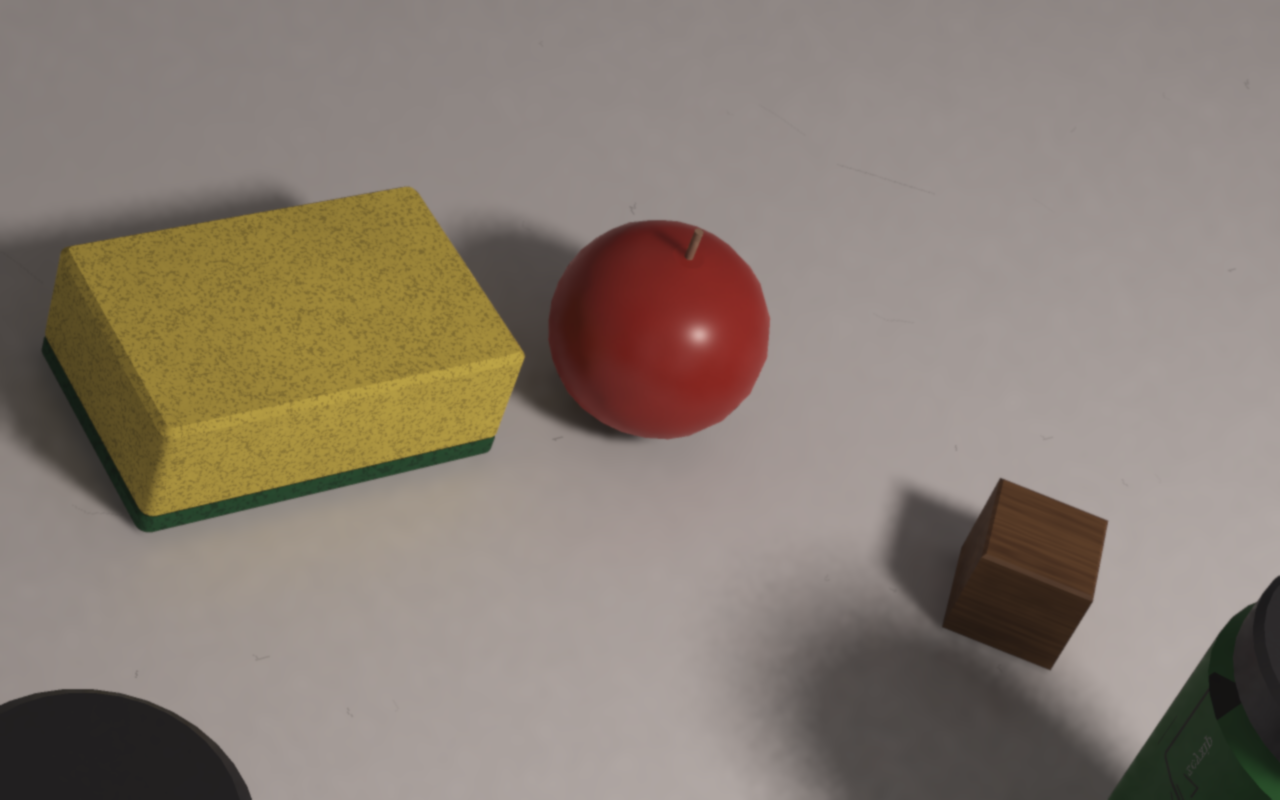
Can you tell how far the sponge located at x=277, y=355 is from the camera? ~77.4 centimeters
How much is the distance from the sponge located at x=277, y=355 to the point at x=390, y=317? ~3.7 centimeters
Estimate the camera's range to the block located at x=1026, y=574. ~81.0 centimeters
